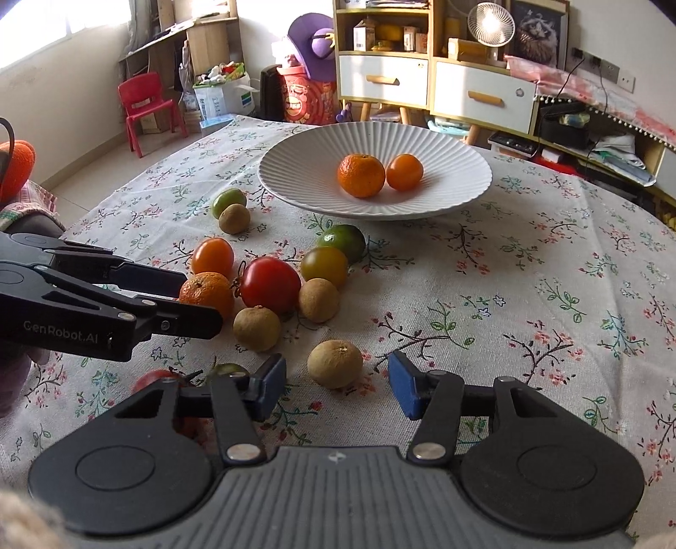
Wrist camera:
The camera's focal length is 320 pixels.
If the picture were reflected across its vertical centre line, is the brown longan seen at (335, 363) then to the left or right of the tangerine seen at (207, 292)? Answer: left
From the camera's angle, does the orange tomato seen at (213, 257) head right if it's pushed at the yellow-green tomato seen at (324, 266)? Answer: yes
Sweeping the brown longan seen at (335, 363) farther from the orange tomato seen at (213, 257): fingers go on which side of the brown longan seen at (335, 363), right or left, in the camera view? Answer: left
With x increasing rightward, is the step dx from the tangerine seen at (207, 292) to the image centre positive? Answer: yes
